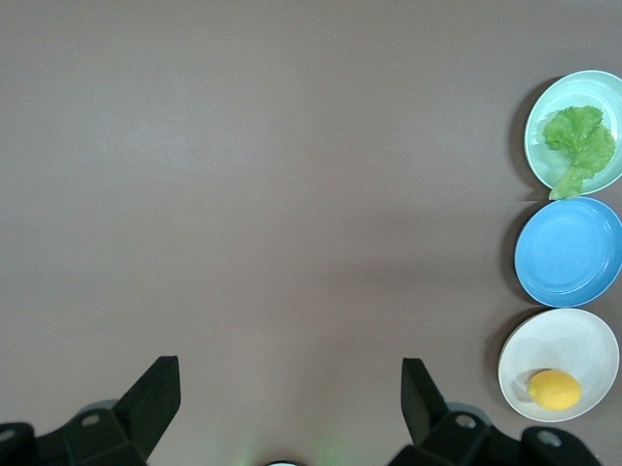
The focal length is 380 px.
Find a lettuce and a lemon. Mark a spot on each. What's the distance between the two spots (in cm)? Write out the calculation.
Lettuce: pixel (579, 141), depth: about 62.2 cm
Lemon: pixel (554, 388), depth: about 67.2 cm
Offset in the image plane: about 43.4 cm
Depth offset = 67.2 - 62.2 = 5.0 cm
Straight-line distance = sqrt(offset in the image plane^2 + depth offset^2) = sqrt(43.4^2 + 5.0^2) = 43.7 cm
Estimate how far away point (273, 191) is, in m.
0.629
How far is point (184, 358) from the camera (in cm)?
67.4
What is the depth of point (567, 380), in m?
0.678
